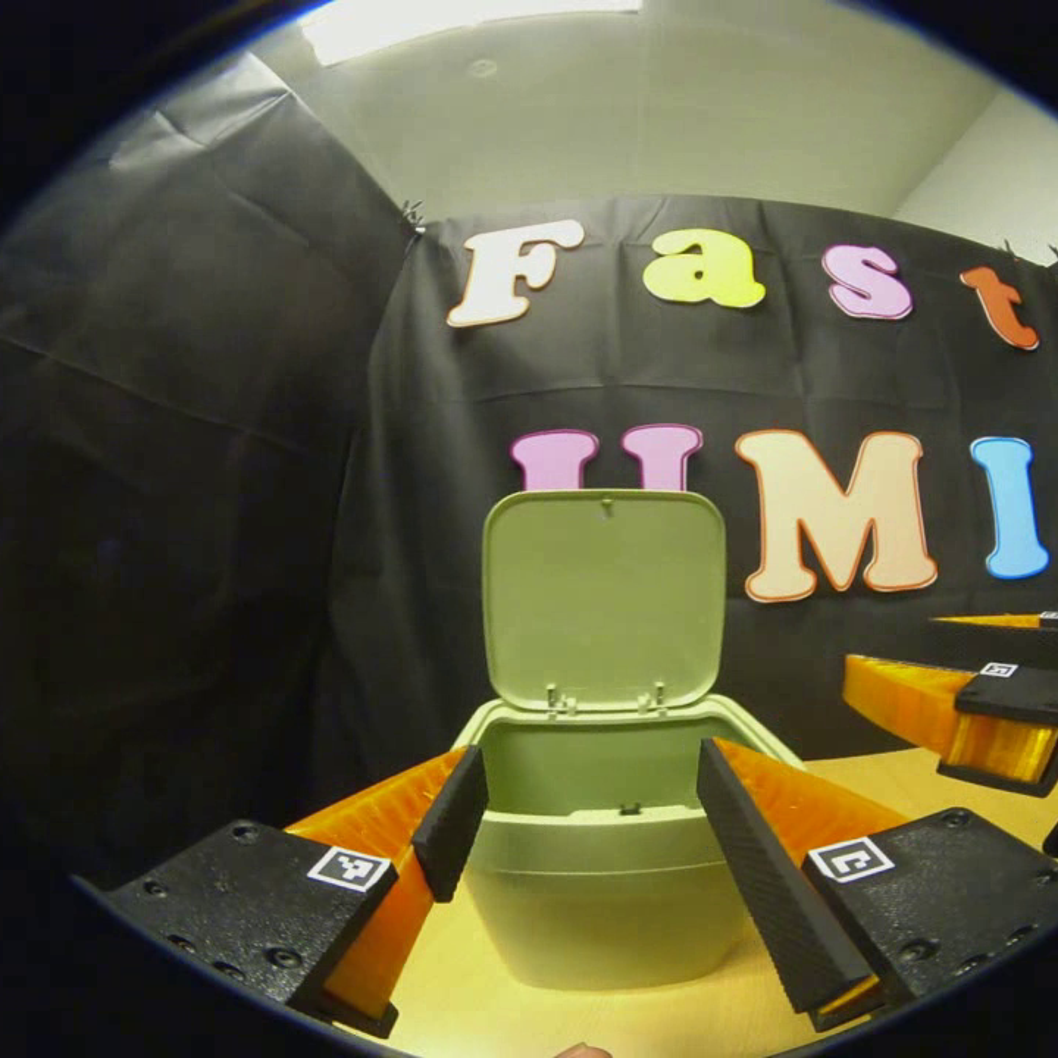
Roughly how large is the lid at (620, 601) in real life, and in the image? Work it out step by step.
Physical size ≈ 19.2 cm
Edge pixels: (484, 601), (723, 601)
Size in the image = 723 - 484 = 239 px
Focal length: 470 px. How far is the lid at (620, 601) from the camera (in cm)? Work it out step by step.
Distance = focal length · physical size / size in the image = 470 · 19.2 / 239 = 37.8 cm
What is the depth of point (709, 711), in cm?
35.3
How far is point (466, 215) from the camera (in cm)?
85.9
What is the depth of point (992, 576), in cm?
60.4
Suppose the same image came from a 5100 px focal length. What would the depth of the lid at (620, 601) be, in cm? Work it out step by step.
Distance = focal length · physical size / size in the image = 5100 · 19.2 / 239 = 409.7 cm
